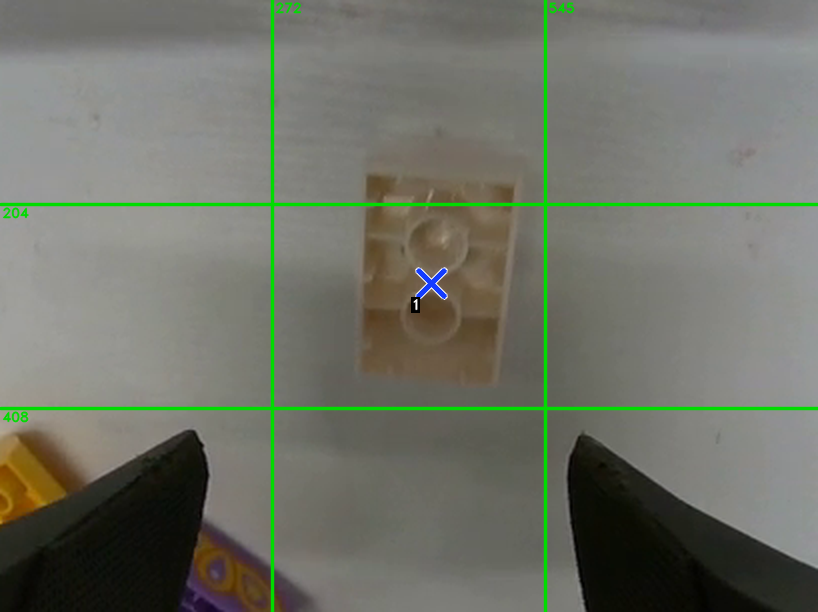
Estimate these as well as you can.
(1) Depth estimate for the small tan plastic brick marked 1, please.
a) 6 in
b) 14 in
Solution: a)
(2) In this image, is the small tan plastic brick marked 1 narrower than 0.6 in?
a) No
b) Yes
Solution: a)
